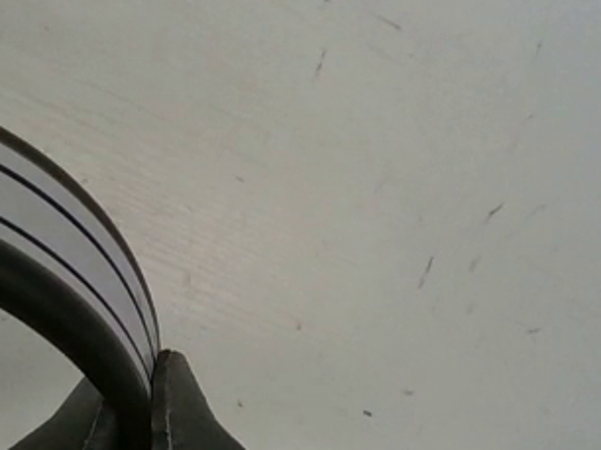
> Camera distance of the surface at (523,193), in centimeters? Number only.
38.2
> Camera distance of the surface at (387,246), in centimeters? Number only.
35.5
> Camera distance of the surface at (493,352), in centimeters? Number only.
37.4
> Camera distance of the surface at (405,48), in centimeters? Number only.
36.0
> Camera distance of the surface at (293,52), in centimeters? Number only.
34.0
